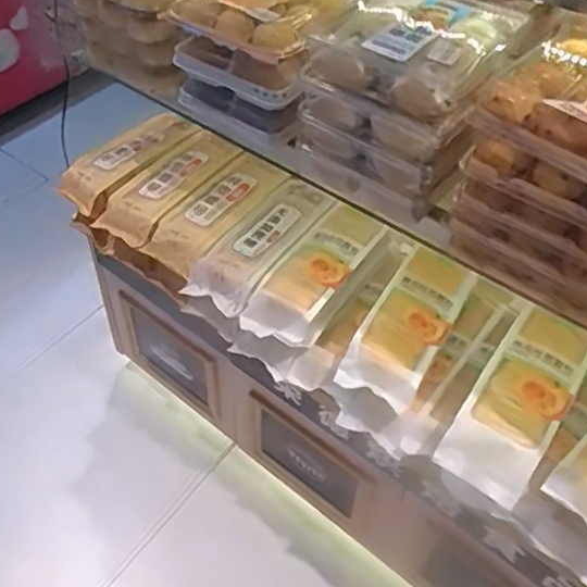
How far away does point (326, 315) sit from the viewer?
3.491 ft

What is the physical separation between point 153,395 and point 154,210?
2.342 ft

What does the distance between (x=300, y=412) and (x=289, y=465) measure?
0.229 m

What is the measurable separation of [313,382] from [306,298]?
0.140 meters

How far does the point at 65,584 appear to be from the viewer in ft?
4.724

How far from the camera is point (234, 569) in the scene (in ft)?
4.851

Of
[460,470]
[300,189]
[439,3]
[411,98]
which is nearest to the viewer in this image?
[411,98]

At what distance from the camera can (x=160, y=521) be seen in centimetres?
149.7

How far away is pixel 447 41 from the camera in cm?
72.5

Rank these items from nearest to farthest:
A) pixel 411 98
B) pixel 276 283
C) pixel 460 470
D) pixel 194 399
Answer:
pixel 411 98
pixel 460 470
pixel 276 283
pixel 194 399

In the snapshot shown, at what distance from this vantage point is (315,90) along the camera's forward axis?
2.588 ft

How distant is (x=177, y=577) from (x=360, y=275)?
0.829 meters

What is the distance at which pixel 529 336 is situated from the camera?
1026mm

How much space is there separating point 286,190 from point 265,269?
19.7 centimetres

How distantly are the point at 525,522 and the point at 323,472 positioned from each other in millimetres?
517

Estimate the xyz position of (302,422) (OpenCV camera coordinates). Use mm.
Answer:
(16, 250, 1273)

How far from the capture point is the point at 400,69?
718 mm

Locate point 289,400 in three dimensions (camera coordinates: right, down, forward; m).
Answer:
(-0.009, 0.203, 1.242)

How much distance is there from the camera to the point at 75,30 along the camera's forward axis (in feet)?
3.397

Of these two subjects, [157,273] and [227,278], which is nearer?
[227,278]

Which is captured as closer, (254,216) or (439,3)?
(439,3)

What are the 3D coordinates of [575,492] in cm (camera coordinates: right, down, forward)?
(36.1, 25.6, 87.1)

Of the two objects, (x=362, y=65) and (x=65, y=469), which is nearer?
(x=362, y=65)
